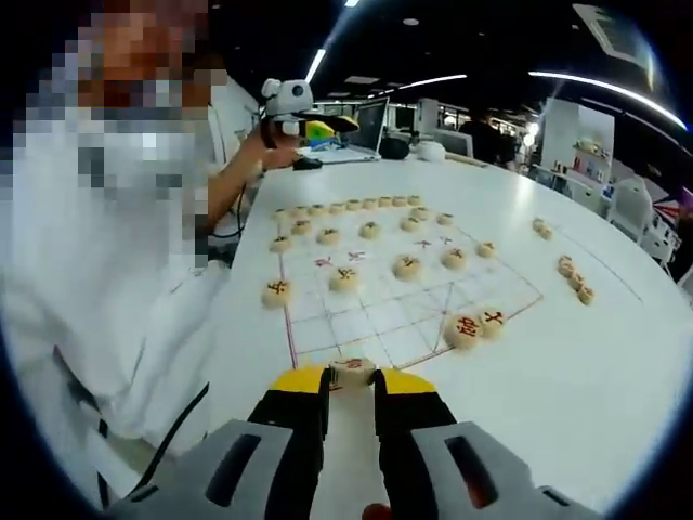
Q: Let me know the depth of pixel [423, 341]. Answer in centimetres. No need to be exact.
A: Roughly 16 cm.
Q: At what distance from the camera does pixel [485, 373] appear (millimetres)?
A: Roughly 127 mm.
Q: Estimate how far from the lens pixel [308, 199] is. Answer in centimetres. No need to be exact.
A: Roughly 42 cm.
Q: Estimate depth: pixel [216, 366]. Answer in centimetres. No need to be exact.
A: Roughly 13 cm.
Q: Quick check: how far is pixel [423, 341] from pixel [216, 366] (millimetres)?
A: Roughly 156 mm.
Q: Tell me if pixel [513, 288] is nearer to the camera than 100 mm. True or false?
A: False.
